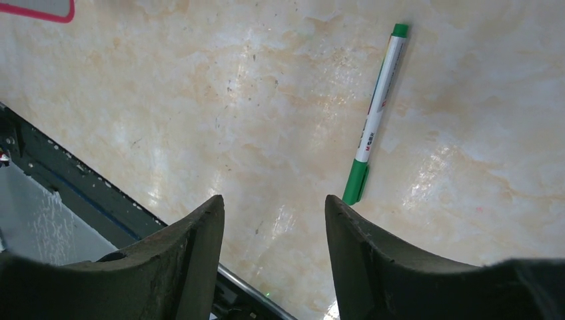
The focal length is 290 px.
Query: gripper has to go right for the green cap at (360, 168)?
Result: Yes.
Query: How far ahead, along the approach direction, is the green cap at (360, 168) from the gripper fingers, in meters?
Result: Around 0.06 m.
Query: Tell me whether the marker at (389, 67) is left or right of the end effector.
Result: Right.
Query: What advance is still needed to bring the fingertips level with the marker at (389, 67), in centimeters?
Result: Around 9 cm.
